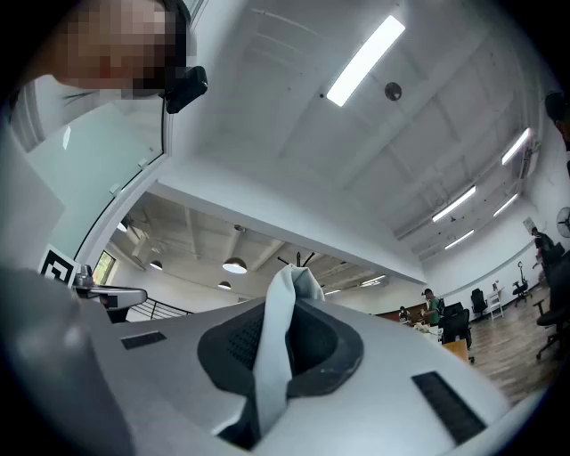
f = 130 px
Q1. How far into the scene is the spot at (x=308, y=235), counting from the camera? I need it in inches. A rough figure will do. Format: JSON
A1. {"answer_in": 63}

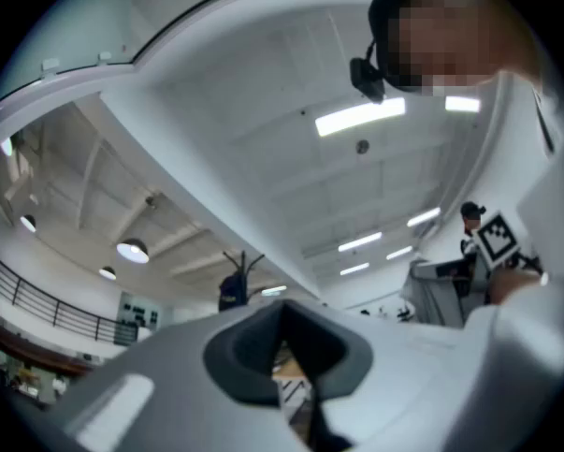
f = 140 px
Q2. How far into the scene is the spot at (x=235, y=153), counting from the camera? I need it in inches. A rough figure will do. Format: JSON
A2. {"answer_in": 82}

